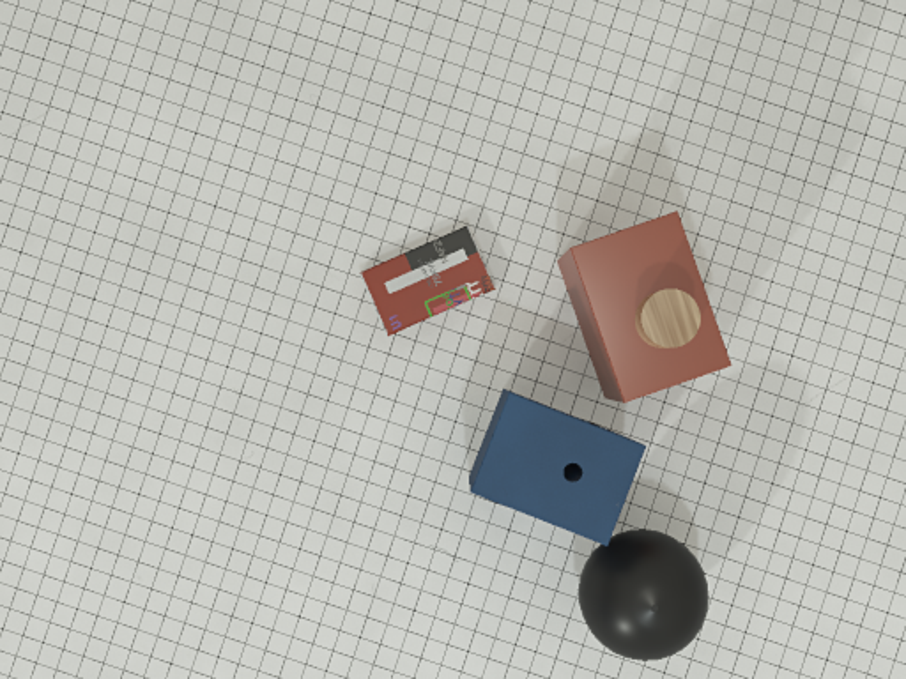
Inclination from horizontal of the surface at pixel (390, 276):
0 deg
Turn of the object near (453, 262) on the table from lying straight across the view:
24 deg
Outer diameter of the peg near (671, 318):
2.4 centimeters
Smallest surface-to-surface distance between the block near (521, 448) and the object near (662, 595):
0.5 centimeters
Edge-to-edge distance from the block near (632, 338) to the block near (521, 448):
1.3 centimeters
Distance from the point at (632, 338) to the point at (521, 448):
6.5 centimeters
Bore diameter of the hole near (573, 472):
0.8 centimeters
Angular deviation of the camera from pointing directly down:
1 deg
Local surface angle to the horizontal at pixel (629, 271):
0 deg
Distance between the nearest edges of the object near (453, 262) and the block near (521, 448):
4.4 centimeters
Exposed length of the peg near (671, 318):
1.7 centimeters
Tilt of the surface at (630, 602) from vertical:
70 deg
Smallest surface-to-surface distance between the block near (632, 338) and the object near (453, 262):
3.1 centimeters
